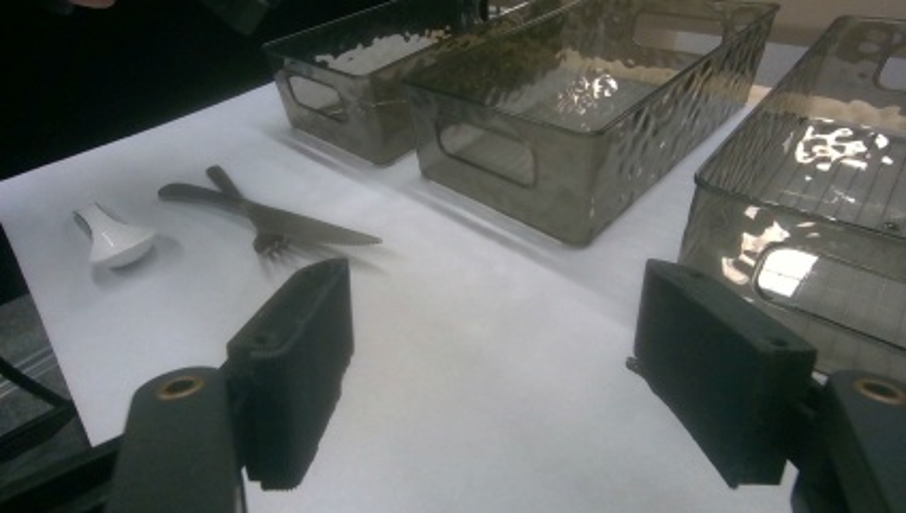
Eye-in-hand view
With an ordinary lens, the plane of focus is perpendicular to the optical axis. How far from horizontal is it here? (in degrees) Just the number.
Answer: 49
